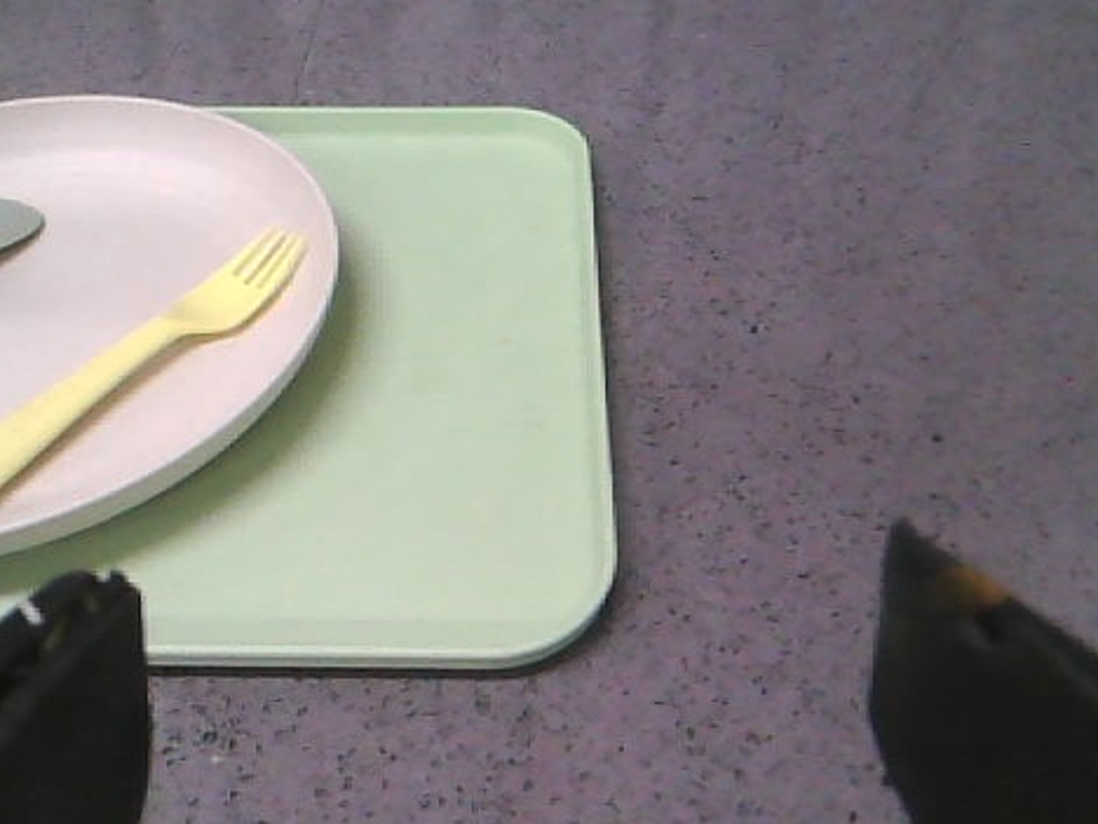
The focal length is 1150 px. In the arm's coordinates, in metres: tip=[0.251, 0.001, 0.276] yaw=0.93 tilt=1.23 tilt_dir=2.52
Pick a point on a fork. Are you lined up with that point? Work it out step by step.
Fork: at (90, 393)
Going straight down, the gripper lands: below the image
Offset right in the image ≈ -0.138 m
Offset up in the image ≈ 0.204 m
Image right, in the arm's axes = (cos(yaw), sin(yaw)) = (cos(0.93), sin(0.93)) = (0.598, 0.802)
Image up, in the arm's axes = (-sin(yaw), cos(yaw)) = (-0.802, 0.598)
Move = offset right * image right + offset up * image up = -0.138 * (0.598, 0.802) + 0.204 * (-0.802, 0.598) = (-0.246, 0.011) m
Target = tip + move = (0.251, 0.001) + (-0.246, 0.011) = (0.005, 0.012) m
Length of the move = sqrt((-0.246)^2 + 0.011^2) = 0.246 m
Lined up (within 0.02 m)? 0.246 >= 0.02, so no
